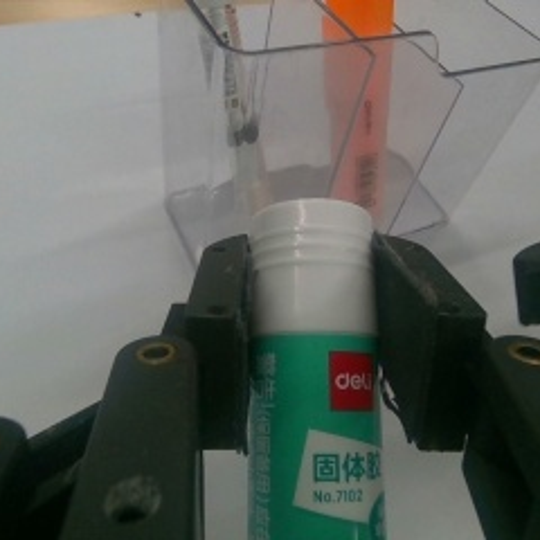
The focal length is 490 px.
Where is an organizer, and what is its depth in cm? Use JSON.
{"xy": [316, 111], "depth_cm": 13.7}
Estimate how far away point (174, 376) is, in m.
0.061
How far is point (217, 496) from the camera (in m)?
0.149
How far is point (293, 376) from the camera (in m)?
0.079
